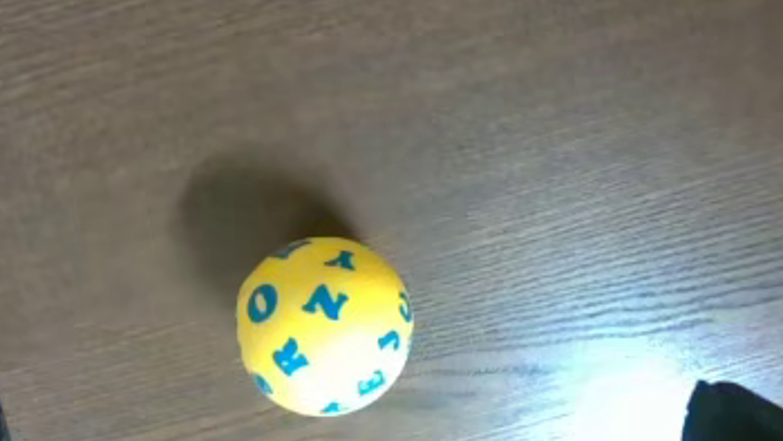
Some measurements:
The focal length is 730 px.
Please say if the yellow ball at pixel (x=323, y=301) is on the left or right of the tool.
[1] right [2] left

[2] left

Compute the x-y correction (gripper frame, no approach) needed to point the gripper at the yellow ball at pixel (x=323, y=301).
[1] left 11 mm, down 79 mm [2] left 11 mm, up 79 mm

[1] left 11 mm, down 79 mm

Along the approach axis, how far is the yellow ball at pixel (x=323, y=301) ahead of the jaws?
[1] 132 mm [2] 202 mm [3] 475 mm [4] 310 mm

[1] 132 mm

